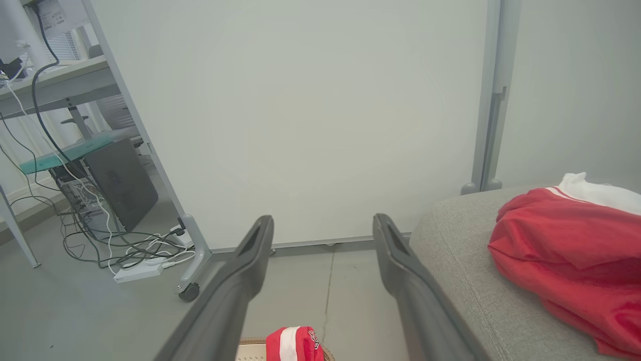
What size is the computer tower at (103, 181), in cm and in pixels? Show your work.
True size ≈ 45.0 cm
Opposite edges: (88, 153), (128, 230)
Apparent size = √((128 - 88)² + (230 - 153)²) = 87 px
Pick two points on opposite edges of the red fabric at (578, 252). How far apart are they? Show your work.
True size ≈ 11.5 cm
Opposite edges: (560, 318), (592, 203)
Apparent size = √((592 - 560)² + (318 - 203)²) = 119 px
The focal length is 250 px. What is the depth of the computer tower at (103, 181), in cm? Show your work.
Depth = focal length · true size / apparent size = 250 · 45.0 / 87 = 129.3 cm
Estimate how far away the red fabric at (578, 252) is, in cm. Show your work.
Depth = focal length · true size / apparent size = 250 · 11.5 / 119 = 24.2 cm
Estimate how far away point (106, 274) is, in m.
1.058
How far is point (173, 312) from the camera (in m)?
0.804
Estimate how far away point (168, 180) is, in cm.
81.3
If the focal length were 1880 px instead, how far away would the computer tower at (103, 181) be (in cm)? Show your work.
Depth = focal length · true size / apparent size = 1880 · 45.0 / 87 = 972.4 cm
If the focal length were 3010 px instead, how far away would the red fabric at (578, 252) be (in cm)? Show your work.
Depth = focal length · true size / apparent size = 3010 · 11.5 / 119 = 290.9 cm
